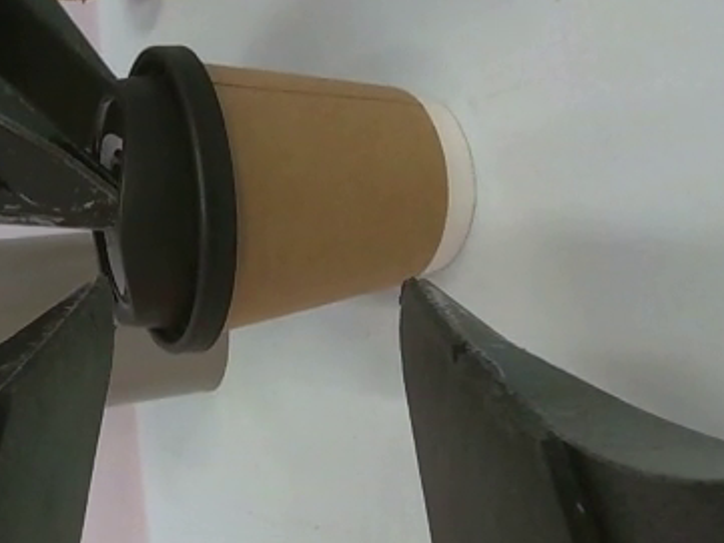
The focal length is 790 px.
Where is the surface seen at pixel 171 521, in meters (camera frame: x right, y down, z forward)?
(-0.141, 0.184, 0.577)

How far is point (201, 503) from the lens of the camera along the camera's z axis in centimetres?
50.8

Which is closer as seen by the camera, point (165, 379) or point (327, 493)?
point (327, 493)

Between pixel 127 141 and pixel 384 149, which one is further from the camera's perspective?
pixel 384 149

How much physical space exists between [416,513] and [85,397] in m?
0.187

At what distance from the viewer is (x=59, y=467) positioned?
11.0 cm

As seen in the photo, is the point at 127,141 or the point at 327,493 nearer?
the point at 127,141

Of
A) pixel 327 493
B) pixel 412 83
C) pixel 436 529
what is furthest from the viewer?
pixel 327 493

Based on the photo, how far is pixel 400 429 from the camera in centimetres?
29.1

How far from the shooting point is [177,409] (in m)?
0.537

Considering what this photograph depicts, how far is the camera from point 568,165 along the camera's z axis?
208 mm

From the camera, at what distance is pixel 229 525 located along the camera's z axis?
0.463 m

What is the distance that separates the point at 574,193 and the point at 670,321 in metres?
0.040

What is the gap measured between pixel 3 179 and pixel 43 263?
0.195 meters

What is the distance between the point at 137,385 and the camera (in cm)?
42.9

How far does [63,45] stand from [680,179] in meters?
0.189

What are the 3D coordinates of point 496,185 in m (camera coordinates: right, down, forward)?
(0.038, -0.025, 0.233)

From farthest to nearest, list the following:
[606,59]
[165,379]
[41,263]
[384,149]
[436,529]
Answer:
1. [165,379]
2. [41,263]
3. [384,149]
4. [606,59]
5. [436,529]

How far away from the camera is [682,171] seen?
0.180 meters

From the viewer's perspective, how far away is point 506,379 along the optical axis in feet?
0.337

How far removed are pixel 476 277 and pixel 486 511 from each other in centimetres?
14.7

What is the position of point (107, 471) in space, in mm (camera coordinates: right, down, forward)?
(-221, 174, 670)

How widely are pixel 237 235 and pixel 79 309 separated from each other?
3.01 inches
